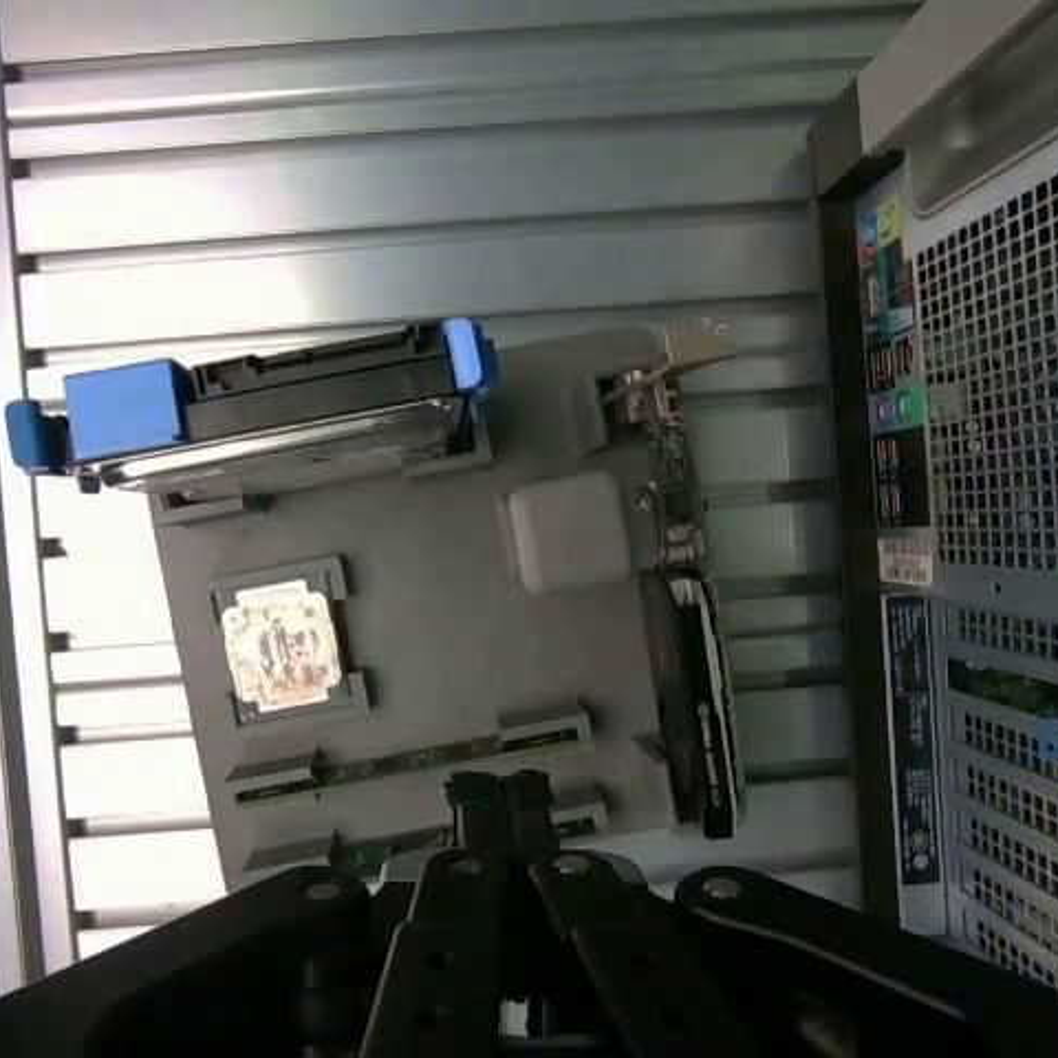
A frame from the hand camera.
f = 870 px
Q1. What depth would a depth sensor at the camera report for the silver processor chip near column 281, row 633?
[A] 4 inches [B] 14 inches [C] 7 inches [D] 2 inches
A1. B

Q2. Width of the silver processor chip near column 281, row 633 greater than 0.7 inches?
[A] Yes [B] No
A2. A

